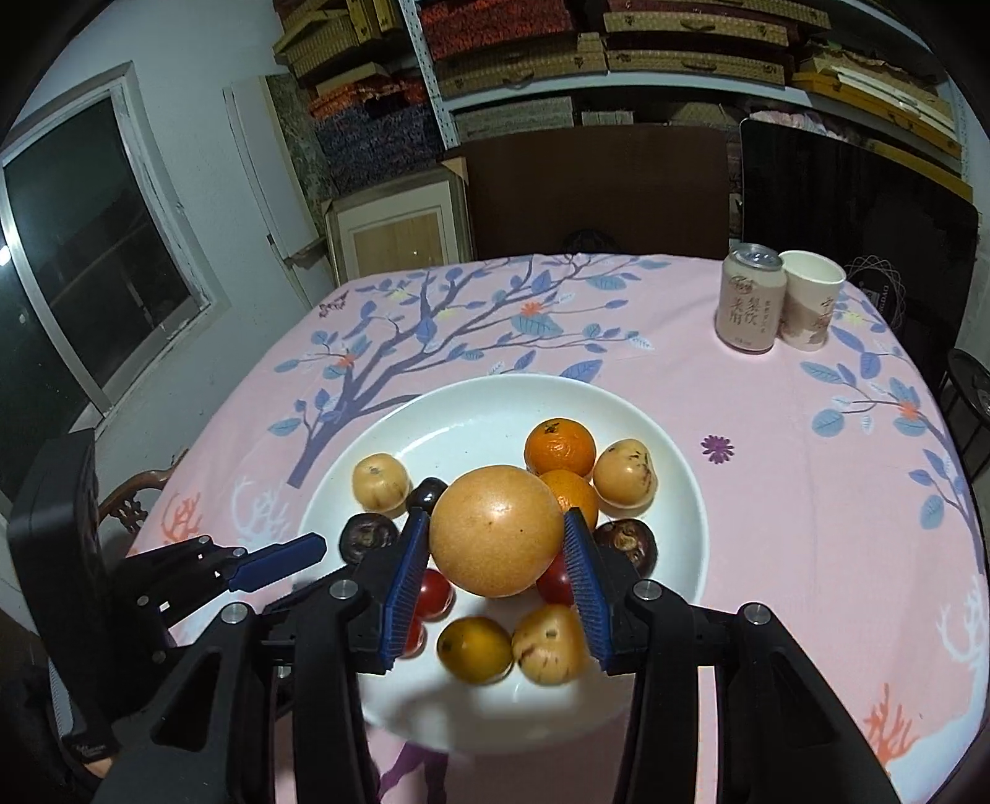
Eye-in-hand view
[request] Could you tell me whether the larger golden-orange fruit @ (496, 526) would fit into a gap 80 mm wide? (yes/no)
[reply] yes
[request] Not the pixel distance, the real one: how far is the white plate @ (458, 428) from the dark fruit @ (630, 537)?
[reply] 159 mm
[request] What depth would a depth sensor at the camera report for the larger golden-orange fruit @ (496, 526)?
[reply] 107 mm
